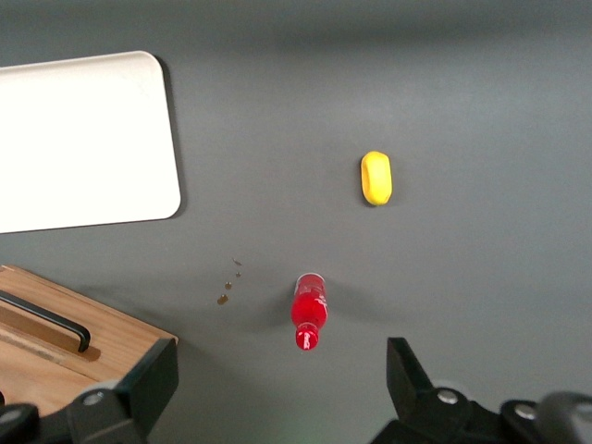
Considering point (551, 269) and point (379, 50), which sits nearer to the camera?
point (379, 50)

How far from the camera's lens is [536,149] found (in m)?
0.555

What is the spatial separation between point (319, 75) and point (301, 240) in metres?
0.263

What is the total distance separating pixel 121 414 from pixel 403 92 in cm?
56.5

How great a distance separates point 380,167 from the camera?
0.527 m

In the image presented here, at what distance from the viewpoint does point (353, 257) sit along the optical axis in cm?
59.7

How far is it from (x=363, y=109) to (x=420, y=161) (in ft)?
0.399

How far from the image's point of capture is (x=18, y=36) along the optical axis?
0.562 metres

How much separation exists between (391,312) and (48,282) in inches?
23.81

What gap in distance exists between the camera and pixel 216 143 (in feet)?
1.891

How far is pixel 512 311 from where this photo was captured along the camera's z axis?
0.600 meters

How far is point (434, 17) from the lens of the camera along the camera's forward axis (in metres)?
0.532

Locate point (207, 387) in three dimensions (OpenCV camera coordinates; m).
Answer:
(-0.170, 0.302, 0.649)

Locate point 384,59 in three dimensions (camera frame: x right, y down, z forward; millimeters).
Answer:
(129, -250, 544)

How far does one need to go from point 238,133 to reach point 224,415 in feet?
1.677

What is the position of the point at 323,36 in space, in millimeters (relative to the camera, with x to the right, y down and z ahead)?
(35, -285, 543)

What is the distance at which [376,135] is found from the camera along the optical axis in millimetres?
563

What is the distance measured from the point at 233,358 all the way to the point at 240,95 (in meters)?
0.452

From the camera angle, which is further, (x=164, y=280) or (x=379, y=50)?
(x=164, y=280)

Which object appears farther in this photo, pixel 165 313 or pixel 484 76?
pixel 165 313

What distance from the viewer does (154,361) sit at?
120mm
